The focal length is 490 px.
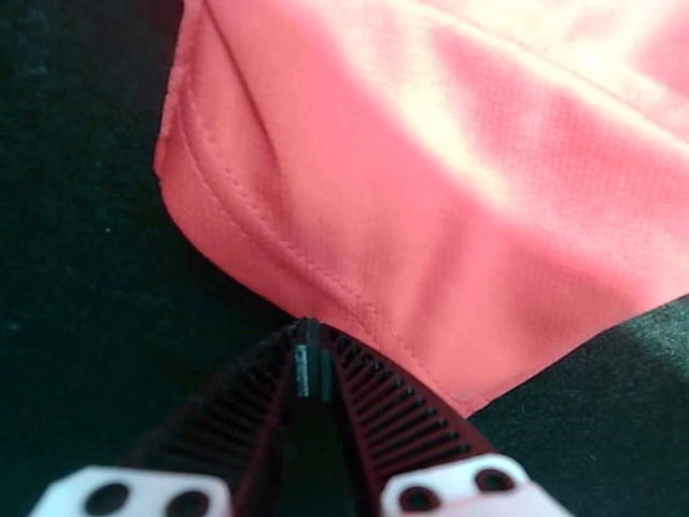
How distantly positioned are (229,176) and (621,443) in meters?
0.147

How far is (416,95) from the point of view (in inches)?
4.54

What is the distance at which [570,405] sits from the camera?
0.501 ft

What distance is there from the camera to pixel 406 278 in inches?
5.13

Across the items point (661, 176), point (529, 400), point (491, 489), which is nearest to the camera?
point (491, 489)

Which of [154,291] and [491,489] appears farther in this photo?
[154,291]

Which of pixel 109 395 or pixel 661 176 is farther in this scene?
pixel 109 395

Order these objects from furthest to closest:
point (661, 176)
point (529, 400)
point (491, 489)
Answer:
point (529, 400) > point (661, 176) > point (491, 489)

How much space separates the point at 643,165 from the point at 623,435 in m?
0.091

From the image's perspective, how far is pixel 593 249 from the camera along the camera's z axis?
121mm

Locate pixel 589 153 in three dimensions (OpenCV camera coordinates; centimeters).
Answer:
(6.0, -2.3, 11.7)

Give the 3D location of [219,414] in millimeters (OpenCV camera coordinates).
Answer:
(-23, 31, 93)

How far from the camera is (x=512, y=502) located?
2.84 inches

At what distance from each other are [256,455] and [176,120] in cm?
8.1

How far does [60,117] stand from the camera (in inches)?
4.89

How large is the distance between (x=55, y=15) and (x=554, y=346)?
15.1cm

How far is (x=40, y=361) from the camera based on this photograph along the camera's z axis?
14.9 centimetres

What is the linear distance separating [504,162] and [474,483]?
0.247 feet

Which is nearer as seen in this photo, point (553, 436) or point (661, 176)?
point (661, 176)

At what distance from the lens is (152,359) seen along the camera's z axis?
0.488 ft

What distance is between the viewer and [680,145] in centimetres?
11.4

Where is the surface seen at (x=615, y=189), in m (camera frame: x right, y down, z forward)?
(0.067, -0.015, 0.118)

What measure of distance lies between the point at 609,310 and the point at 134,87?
132 mm
